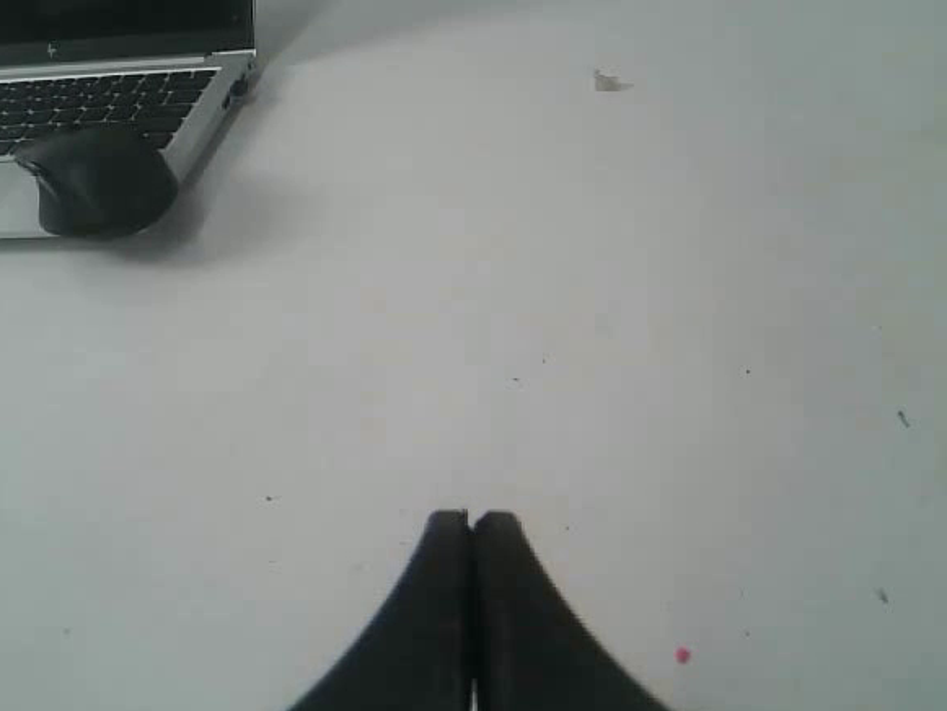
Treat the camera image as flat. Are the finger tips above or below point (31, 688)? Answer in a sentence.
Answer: The finger tips appear above point (31, 688) in the camera image.
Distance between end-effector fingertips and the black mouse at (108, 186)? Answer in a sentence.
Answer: The gap between the jaw tips and the black mouse at (108, 186) is about 33.7 centimetres.
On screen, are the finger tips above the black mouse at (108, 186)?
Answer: No.
